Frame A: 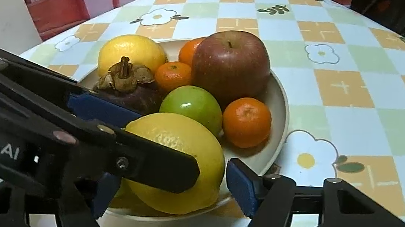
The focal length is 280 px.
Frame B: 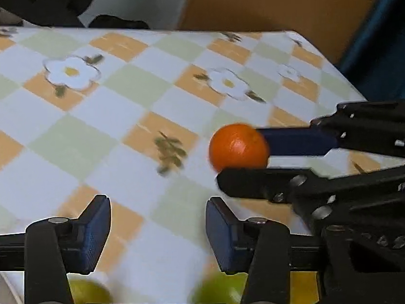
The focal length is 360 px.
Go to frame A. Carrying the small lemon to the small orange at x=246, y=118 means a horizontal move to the right in the frame.
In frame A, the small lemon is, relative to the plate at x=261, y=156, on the left.
